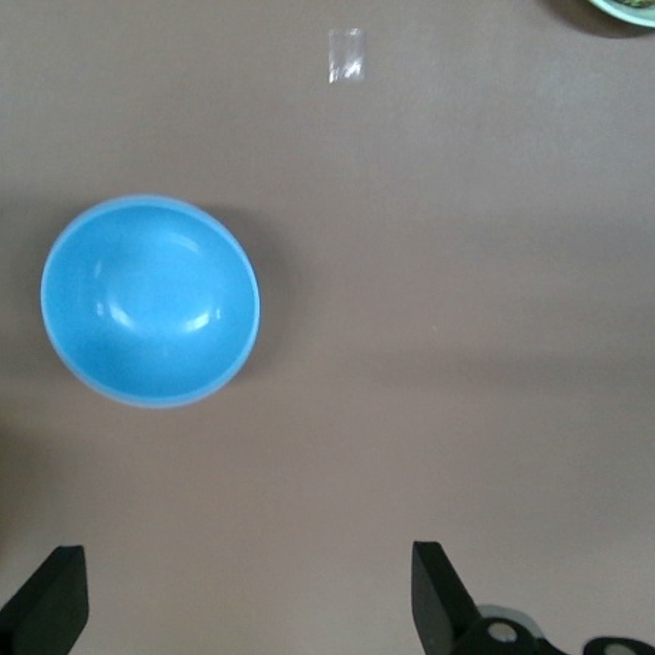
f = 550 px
### Judging by the image, how wide do you think the sky-blue bowl at pixel (150, 297) is?
13.3 cm

